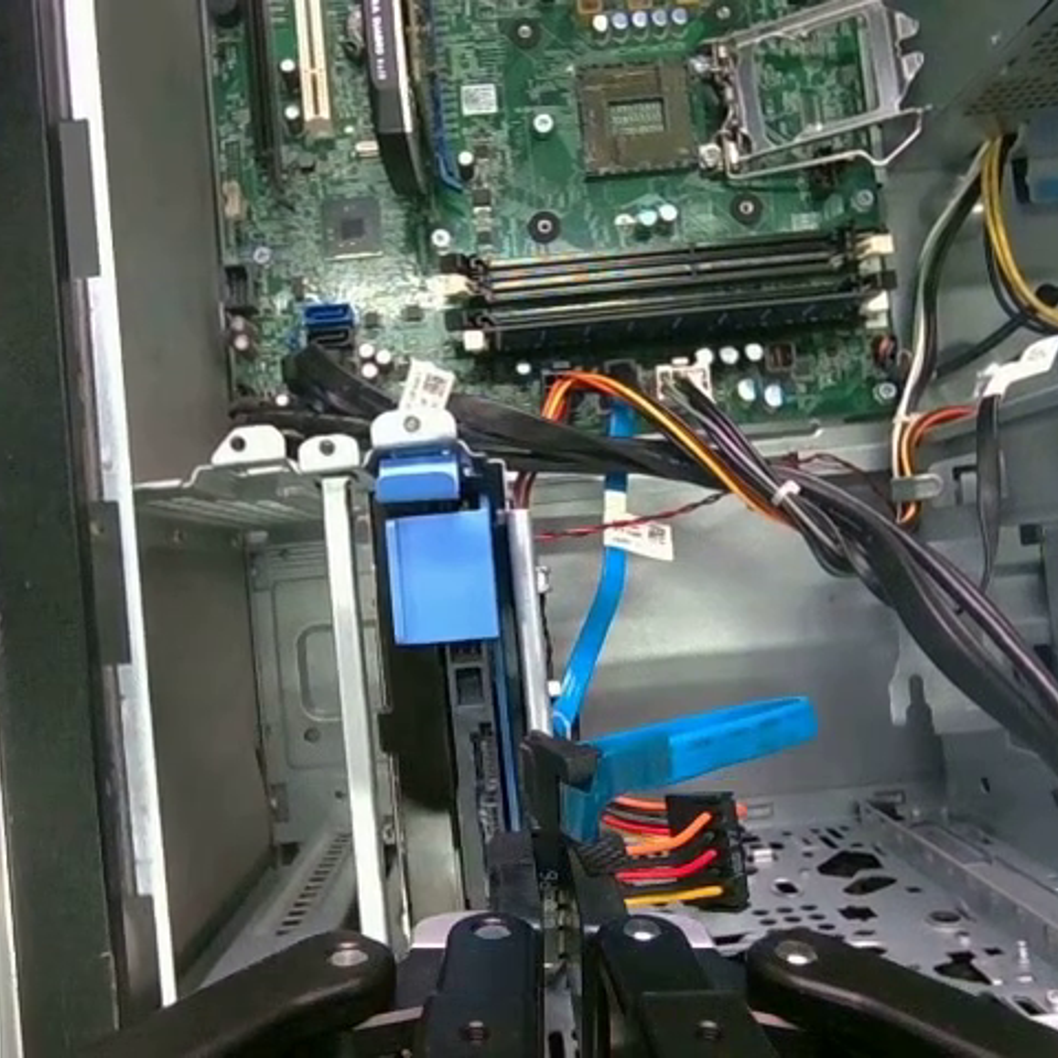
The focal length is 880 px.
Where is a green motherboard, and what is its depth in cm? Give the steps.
Pixel: (567, 115)
Edge pixels: (221, 210), (880, 210)
Span in pixels = 880 - 221 = 659 px
Actual span ~ 24.3 cm
Distance = focal length * actual span / span in pixels = 880 * 24.3 / 659 = 32.4 cm
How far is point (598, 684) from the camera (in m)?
0.335
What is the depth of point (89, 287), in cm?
17.1
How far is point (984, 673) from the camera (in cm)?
21.0
